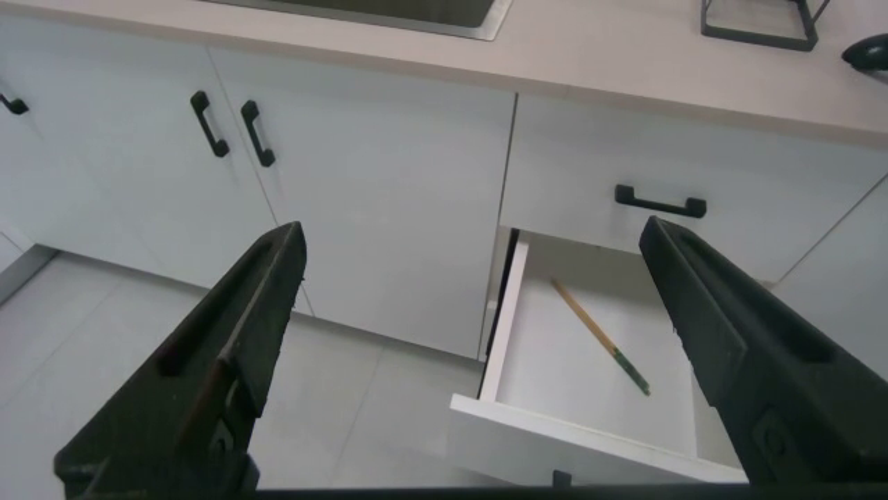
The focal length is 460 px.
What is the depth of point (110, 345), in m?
1.152
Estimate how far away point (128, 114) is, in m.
0.707
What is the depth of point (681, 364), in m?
0.722
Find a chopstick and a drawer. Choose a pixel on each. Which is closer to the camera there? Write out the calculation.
Chopstick: pixel (580, 313), depth: about 78.0 cm
Drawer: pixel (779, 185), depth: about 49.3 cm
Depths: 49.3 < 78.0
Closer to the camera: drawer
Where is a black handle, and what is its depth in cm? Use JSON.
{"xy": [625, 193], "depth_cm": 55.0}
